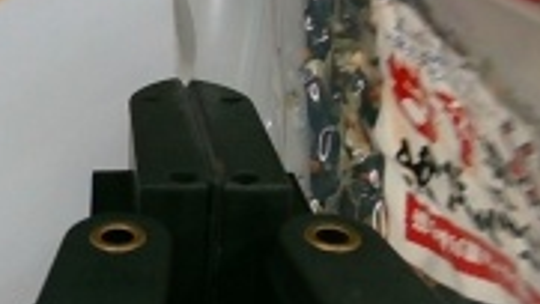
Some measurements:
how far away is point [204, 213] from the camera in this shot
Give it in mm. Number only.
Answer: 88
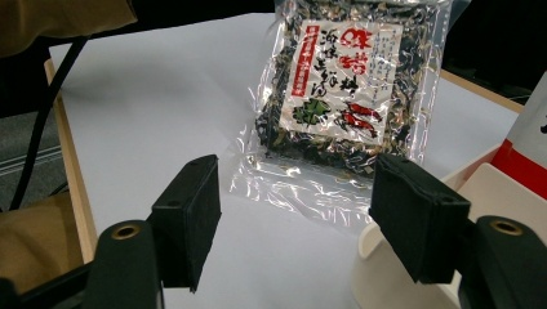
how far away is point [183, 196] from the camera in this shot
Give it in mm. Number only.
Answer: 73
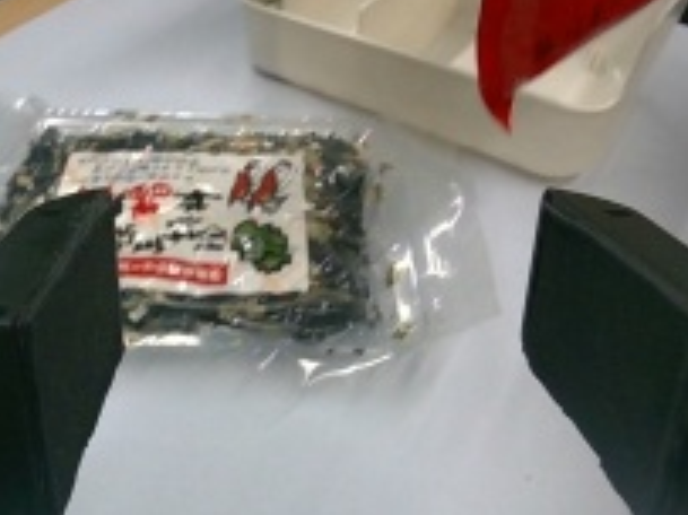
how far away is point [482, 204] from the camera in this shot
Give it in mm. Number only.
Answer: 389
